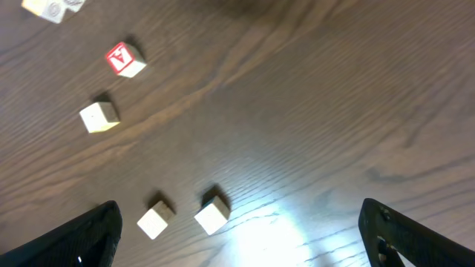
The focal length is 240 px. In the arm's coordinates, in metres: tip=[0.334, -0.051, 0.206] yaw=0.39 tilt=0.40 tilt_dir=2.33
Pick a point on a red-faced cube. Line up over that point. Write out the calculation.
Red-faced cube: pixel (125, 61)
Spot straight below the gripper: (261, 150)
Offset right in the picture ≈ -0.166 m
Offset up in the picture ≈ 0.109 m
Picture right, in the arm's axes = (cos(yaw), sin(yaw)) = (cos(0.39), sin(0.39)) = (0.925, 0.380)
Picture up, in the arm's axes = (-sin(yaw), cos(yaw)) = (-0.380, 0.925)
Move = offset right · picture right + offset up · picture up = -0.166 · (0.925, 0.380) + 0.109 · (-0.380, 0.925) = (-0.195, 0.038) m
New position = tip + move = (0.334, -0.051) + (-0.195, 0.038) = (0.139, -0.013) m
Distance to move = √((-0.195)² + 0.038²) = 0.199 m
Lined up to begin with (within 0.02 m)? 0.199 ≥ 0.02, so no
